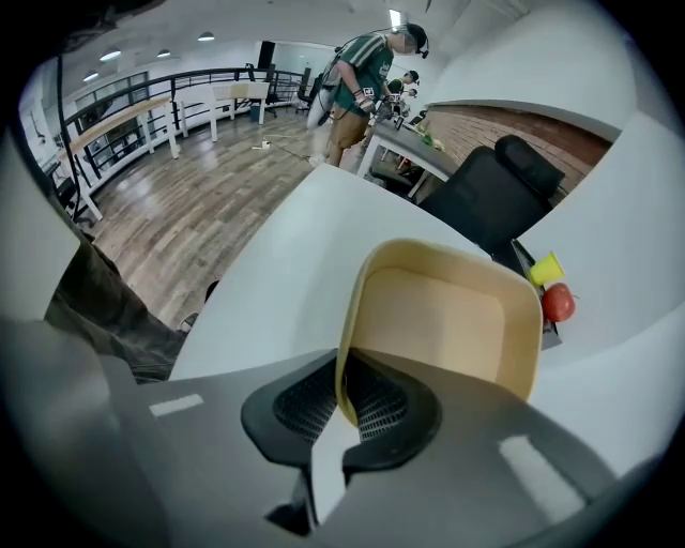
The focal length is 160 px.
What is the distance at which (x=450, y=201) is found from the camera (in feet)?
2.276

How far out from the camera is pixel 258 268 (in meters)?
0.153

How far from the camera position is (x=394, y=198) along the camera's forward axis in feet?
1.005

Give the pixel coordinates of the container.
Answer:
[450, 309]

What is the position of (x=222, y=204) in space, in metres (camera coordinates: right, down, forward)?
(-0.994, -0.526, 1.085)

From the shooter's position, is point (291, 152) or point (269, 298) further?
point (291, 152)

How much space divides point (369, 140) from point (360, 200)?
10.763ft

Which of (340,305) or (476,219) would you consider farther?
(476,219)

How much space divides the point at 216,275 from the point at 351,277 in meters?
1.011

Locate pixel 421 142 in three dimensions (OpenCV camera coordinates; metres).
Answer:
(0.678, -1.114, 1.129)

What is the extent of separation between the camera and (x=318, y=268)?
0.175 metres

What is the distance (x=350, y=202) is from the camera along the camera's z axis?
25.2 cm

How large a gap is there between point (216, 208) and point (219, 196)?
15.9 cm

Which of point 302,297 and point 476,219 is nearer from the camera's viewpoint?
point 302,297

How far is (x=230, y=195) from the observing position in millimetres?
1163

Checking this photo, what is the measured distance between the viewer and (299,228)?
193 mm

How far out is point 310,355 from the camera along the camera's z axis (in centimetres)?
13.0

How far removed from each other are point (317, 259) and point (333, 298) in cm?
4.8
